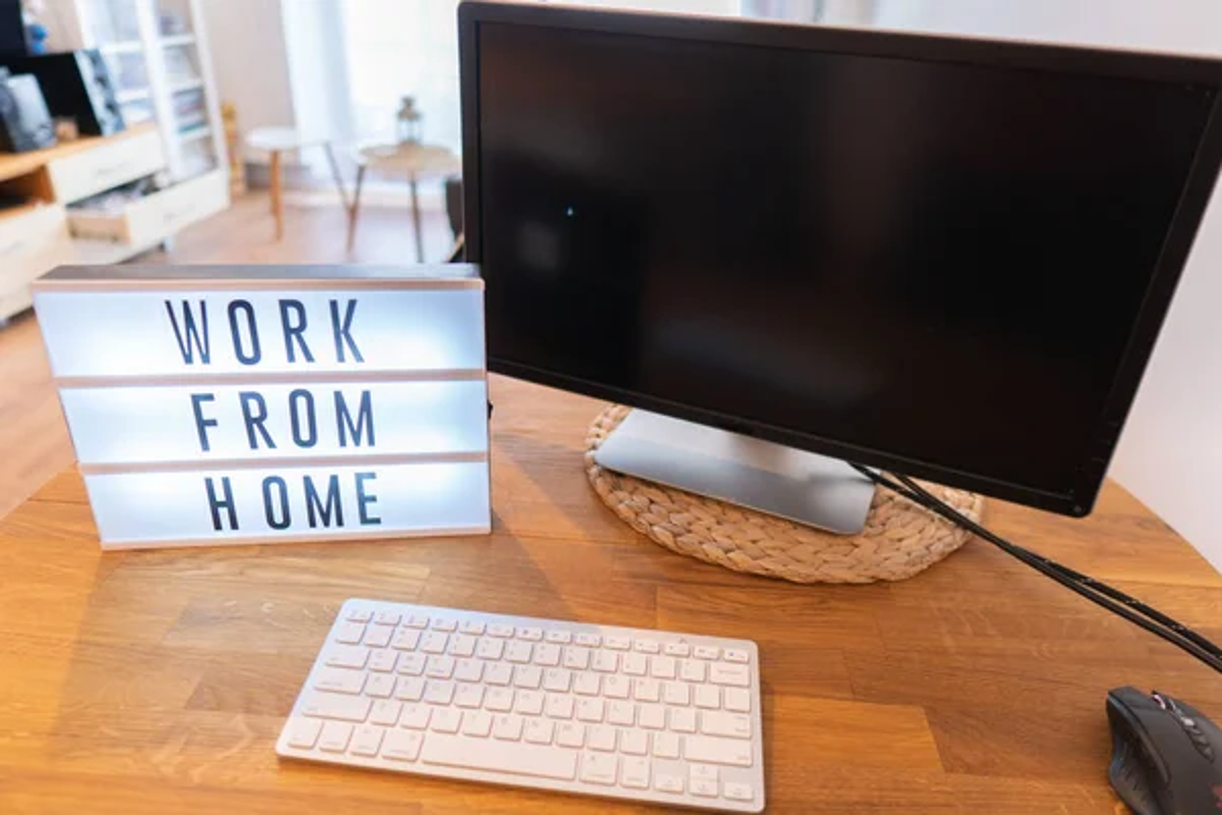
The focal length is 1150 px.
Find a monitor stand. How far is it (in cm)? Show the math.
Pixel: (740, 471)
Opposite edges: (607, 437), (868, 504)
Size in the image = √((868 − 607)² + (504 − 437)²) = 269 px
True size ≈ 23.1 cm
Distance from the camera = focal length × true size ÷ size in the image = 1150 × 23.1 ÷ 269 = 98.8 cm
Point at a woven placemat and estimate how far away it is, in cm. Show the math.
Pixel: (776, 536)
Opposite edges: (597, 492), (956, 549)
Size in the image = √((956 − 597)² + (549 − 492)²) = 363 px
True size ≈ 29.3 cm
Distance from the camera = focal length × true size ÷ size in the image = 1150 × 29.3 ÷ 363 = 92.8 cm
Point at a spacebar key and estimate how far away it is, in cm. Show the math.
Pixel: (500, 756)
Opposite edges: (424, 748), (575, 767)
Size in the image = √((575 − 424)² + (767 − 748)²) = 152 px
True size ≈ 9.8 cm
Distance from the camera = focal length × true size ÷ size in the image = 1150 × 9.8 ÷ 152 = 74.1 cm
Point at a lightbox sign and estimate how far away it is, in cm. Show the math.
Pixel: (271, 400)
Opposite edges: (56, 379), (483, 416)
Size in the image = √((483 − 56)² + (416 − 379)²) = 429 px
True size ≈ 32.5 cm
Distance from the camera = focal length × true size ÷ size in the image = 1150 × 32.5 ÷ 429 = 87.1 cm
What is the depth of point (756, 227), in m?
0.875
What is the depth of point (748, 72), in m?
0.837
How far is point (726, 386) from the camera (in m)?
0.931
